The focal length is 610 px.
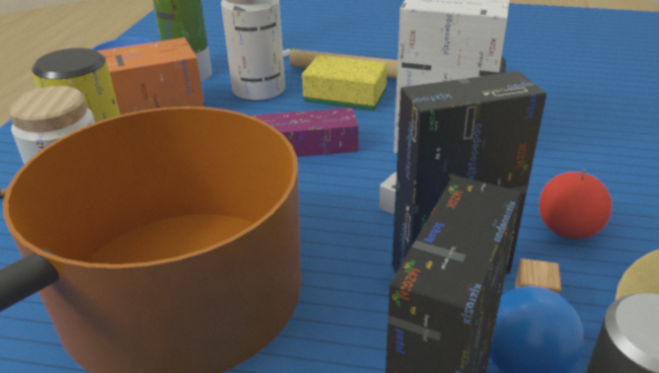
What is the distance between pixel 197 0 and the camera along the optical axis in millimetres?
780

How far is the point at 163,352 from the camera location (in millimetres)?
408

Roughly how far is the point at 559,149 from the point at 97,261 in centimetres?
48.9

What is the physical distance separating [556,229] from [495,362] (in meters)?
0.172

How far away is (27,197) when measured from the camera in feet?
1.483

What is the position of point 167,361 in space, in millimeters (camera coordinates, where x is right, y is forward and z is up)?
(-109, 414, -118)

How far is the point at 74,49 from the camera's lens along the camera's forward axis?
2.005 feet

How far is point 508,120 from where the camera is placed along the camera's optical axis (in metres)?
0.417

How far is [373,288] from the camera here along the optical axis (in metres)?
0.502

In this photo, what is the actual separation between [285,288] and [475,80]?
8.06 inches

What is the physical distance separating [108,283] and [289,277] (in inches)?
5.24

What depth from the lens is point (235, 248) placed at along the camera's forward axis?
0.383 metres

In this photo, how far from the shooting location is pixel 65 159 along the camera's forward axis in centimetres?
49.0

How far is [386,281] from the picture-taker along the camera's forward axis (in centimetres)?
50.8

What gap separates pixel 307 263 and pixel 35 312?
218 millimetres

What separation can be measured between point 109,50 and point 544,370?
1.918 feet

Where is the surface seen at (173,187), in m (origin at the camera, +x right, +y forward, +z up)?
(-0.142, 0.563, -0.001)

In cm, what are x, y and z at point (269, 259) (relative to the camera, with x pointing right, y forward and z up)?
(-4.0, 41.6, -4.9)
